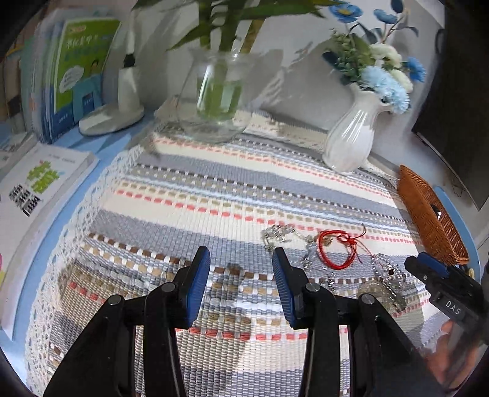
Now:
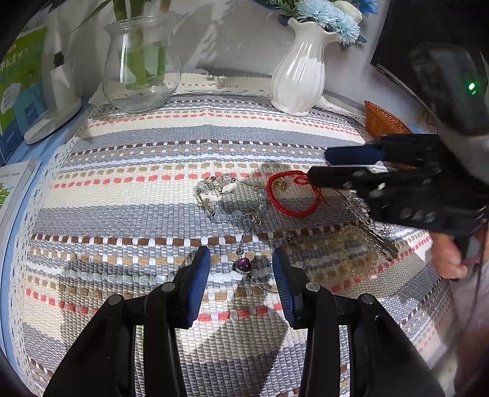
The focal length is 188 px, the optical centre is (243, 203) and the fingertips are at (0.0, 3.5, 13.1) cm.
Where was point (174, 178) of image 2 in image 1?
[244, 219]
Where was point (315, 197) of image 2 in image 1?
[351, 253]
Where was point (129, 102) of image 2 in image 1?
[197, 128]
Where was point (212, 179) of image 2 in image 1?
[278, 227]
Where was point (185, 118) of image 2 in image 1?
[251, 160]
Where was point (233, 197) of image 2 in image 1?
[291, 245]
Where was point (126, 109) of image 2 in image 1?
[193, 134]
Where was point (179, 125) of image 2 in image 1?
[246, 166]
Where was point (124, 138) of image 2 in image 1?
[194, 166]
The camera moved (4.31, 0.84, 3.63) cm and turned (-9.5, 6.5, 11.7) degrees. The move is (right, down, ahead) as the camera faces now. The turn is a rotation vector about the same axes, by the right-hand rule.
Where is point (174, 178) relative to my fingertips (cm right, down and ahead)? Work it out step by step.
Same point in image 1: (244, 219)
Lens distortion: too large to triangulate
Estimated depth: about 16.6 cm
Right of the camera: about -6.4 cm
Down from the camera: about -2.3 cm
Offset = (right, down, depth) - fingertips = (-6.4, -2.3, 16.6) - (0.0, 3.5, 13.1) = (-6.4, -5.8, 3.5) cm
Between the fingers? no
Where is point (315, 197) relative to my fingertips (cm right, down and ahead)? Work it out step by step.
Same point in image 1: (351, 253)
Lens distortion: too large to triangulate
Estimated depth: about 18.3 cm
Right of the camera: about 7.4 cm
Down from the camera: about -0.6 cm
Offset = (right, down, depth) - fingertips = (7.4, -0.6, 18.3) - (0.0, 3.5, 13.1) = (7.4, -4.1, 5.2) cm
Between the fingers? no
